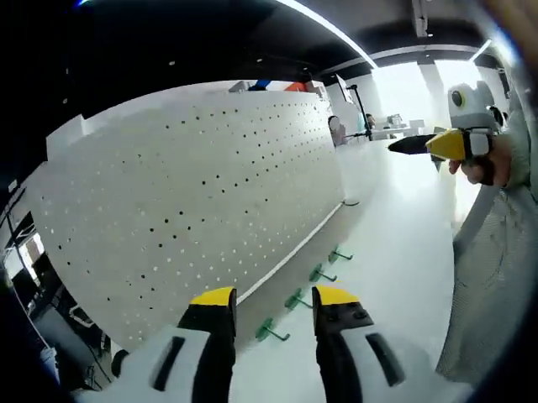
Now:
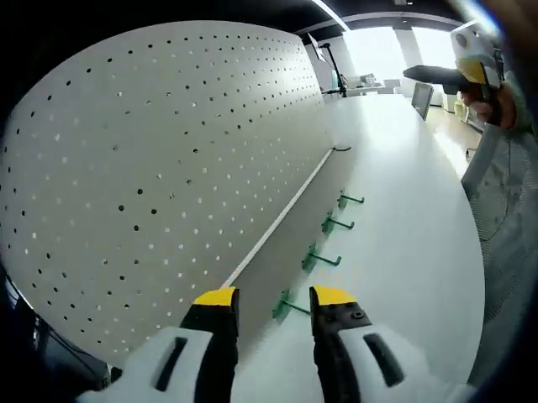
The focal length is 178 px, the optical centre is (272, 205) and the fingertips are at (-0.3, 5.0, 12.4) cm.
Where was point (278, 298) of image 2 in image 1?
[261, 323]
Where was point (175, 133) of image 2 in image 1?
[199, 179]
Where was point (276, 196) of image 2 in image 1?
[279, 246]
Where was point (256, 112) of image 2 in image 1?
[273, 163]
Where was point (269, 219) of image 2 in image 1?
[269, 264]
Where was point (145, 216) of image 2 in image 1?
[168, 238]
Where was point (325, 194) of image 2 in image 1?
[321, 249]
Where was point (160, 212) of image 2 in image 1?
[179, 238]
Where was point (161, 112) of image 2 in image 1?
[190, 164]
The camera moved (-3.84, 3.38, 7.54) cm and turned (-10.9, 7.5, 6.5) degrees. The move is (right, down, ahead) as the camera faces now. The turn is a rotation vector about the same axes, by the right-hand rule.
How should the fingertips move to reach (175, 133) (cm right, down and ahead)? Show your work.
Same point in image 1: (199, 179)
Lens distortion: too large to triangulate
Estimated depth: about 15.8 cm
Right of the camera: about -10.3 cm
Down from the camera: about -7.7 cm
From the fingertips = (right, down, depth) - fingertips = (-10.3, -7.7, 15.8) - (-0.3, 5.0, 12.4) = (-10.0, -12.7, 3.4) cm
If I closed now, would that point be between the fingertips? no
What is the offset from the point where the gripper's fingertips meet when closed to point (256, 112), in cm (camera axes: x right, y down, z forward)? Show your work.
Same point in image 1: (273, 163)
Lens distortion: too large to triangulate
Estimated depth: about 24.7 cm
Right of the camera: about -2.4 cm
Down from the camera: about -14.2 cm
From the fingertips = (right, down, depth) - fingertips = (-2.4, -14.2, 24.7) - (-0.3, 5.0, 12.4) = (-2.1, -19.2, 12.3) cm
If I closed now, would that point be between the fingertips? no
